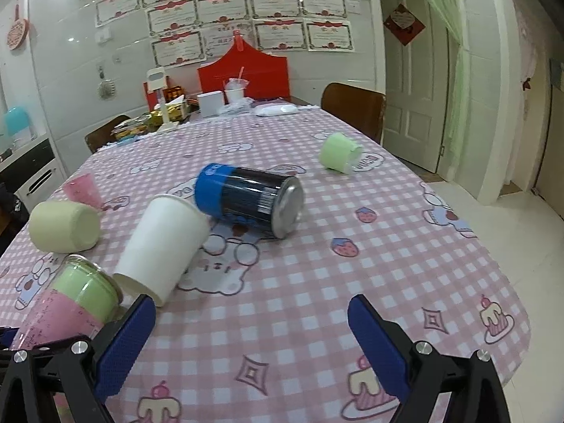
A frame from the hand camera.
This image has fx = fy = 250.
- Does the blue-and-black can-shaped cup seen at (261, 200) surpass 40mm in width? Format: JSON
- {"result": true}
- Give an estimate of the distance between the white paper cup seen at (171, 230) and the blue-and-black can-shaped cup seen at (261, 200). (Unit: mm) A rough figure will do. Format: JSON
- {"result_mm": 87}
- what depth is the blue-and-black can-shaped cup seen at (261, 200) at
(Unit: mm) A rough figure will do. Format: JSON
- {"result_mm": 228}
